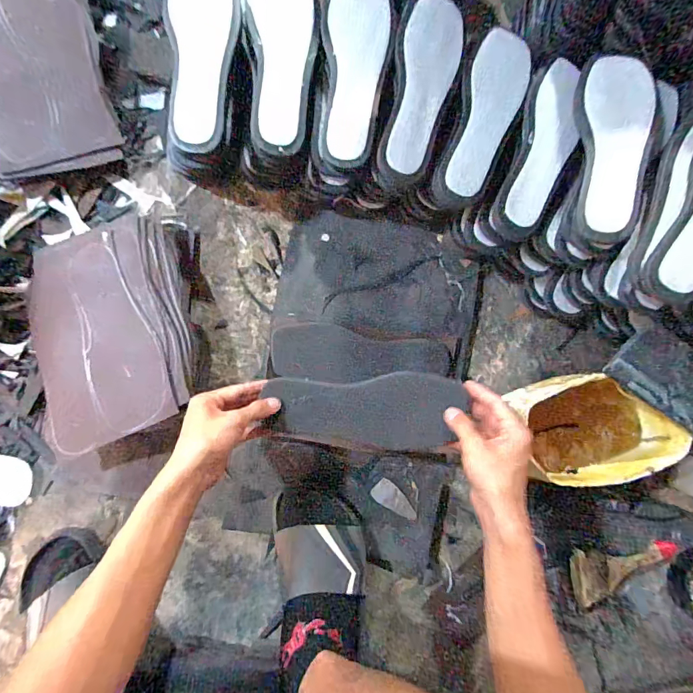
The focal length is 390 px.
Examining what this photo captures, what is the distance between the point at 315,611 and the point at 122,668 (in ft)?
0.702

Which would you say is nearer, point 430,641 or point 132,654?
point 132,654

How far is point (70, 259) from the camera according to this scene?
20.01 inches

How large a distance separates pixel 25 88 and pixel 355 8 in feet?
1.539

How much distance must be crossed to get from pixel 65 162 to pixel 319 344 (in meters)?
0.469

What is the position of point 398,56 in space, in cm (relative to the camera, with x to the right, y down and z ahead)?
(6.4, -35.8, 47.9)

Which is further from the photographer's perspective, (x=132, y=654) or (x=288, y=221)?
(x=288, y=221)

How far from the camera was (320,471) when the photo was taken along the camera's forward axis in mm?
532

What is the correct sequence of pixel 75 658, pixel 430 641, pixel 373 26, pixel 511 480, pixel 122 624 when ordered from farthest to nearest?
pixel 430 641 > pixel 373 26 > pixel 511 480 > pixel 122 624 > pixel 75 658

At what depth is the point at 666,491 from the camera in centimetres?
55.6

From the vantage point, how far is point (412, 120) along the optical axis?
1.536ft

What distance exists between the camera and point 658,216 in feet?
1.464

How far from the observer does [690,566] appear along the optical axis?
0.547 metres

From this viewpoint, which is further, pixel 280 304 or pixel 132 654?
pixel 280 304

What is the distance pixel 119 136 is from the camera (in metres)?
0.586

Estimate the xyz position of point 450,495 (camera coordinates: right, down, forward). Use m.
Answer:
(0.148, 0.212, 0.553)

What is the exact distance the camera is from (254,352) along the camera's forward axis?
0.561 metres

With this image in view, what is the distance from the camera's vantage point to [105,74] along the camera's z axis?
1.890 feet

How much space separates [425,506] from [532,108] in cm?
53.9

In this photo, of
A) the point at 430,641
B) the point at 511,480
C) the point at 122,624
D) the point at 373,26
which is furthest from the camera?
the point at 430,641

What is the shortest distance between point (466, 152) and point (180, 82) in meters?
0.348

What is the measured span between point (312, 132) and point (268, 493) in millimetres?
481

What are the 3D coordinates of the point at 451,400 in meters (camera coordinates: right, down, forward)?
(0.150, 0.076, 0.553)
